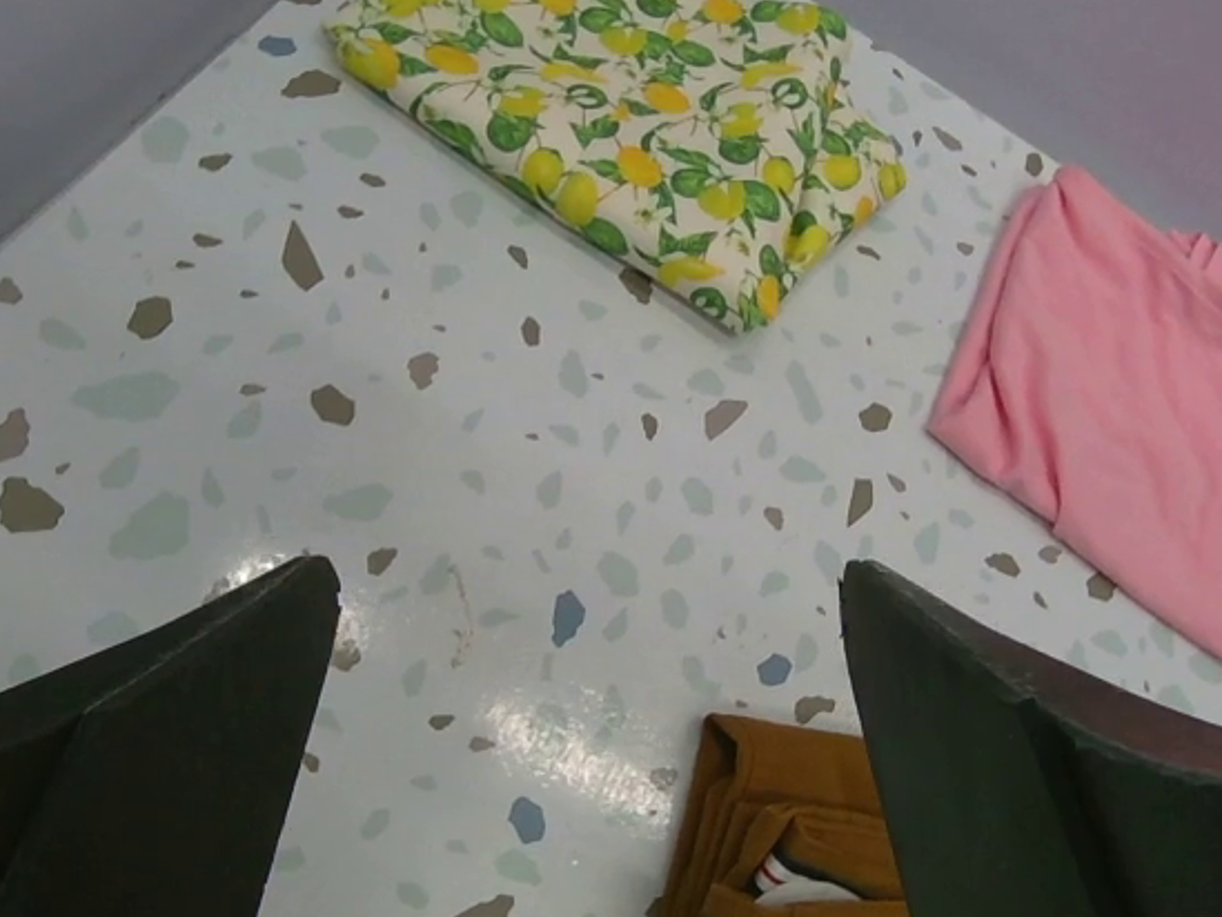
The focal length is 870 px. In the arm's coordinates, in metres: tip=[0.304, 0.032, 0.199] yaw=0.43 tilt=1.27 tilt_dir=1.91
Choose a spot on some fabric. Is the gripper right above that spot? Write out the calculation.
Fabric: pixel (673, 112)
Going straight down, the gripper lands at: (460, 705)
Error right in the image ~ 0.076 m
Error up in the image ~ 0.272 m
Image right, in the arm's axes = (cos(yaw), sin(yaw)) = (cos(0.43), sin(0.43)) = (0.909, 0.417)
Image up, in the arm's axes = (-sin(yaw), cos(yaw)) = (-0.417, 0.909)
Move = error right * image right + error up * image up = 0.076 * (0.909, 0.417) + 0.272 * (-0.417, 0.909) = (-0.044, 0.279) m
New position = tip + move = (0.304, 0.032) + (-0.044, 0.279) = (0.260, 0.311) m
Distance to move = sqrt((-0.044)**2 + 0.279**2) = 0.282 m
Lined up (within 0.02 m)? 0.282 >= 0.02, so no
